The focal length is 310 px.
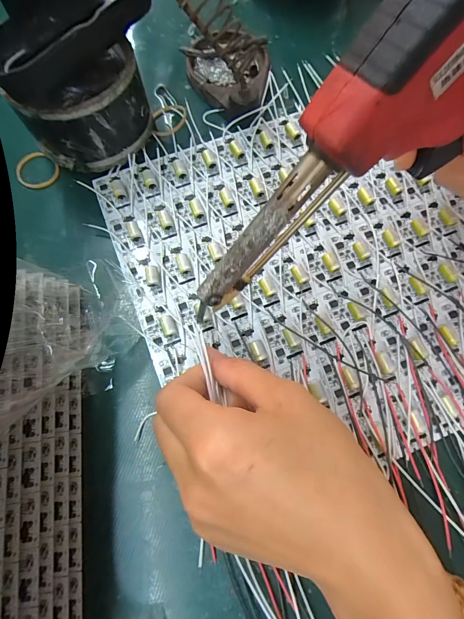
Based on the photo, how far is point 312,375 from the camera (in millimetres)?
189

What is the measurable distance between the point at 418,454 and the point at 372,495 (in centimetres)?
8.5

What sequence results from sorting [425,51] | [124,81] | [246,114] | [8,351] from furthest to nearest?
[246,114] → [124,81] → [8,351] → [425,51]

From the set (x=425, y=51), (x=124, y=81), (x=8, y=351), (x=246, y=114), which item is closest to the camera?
(x=425, y=51)

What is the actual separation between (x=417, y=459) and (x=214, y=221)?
0.192 m

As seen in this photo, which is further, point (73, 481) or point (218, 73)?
point (218, 73)

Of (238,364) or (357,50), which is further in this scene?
(238,364)

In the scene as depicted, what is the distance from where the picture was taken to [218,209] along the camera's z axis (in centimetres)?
21.8

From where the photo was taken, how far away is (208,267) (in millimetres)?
207

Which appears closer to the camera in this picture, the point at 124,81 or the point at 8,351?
the point at 8,351

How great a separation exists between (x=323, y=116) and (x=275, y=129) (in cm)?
14.8

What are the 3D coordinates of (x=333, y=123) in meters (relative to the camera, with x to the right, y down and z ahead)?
(0.035, -0.064, 0.107)

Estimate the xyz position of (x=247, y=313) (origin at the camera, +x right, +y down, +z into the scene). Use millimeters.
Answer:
(10, 2, 199)

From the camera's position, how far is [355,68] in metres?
0.102

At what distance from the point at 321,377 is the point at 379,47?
0.503 feet

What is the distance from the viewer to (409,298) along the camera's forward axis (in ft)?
0.662

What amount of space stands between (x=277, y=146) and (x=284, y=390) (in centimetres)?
18.4

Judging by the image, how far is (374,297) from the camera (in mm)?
201

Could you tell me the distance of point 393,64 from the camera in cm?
9.4

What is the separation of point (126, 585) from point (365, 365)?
0.177m

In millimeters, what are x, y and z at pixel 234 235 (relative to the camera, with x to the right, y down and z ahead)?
(1, -51, 214)

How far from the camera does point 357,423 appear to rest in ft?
0.594

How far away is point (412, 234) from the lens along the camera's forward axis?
214 millimetres
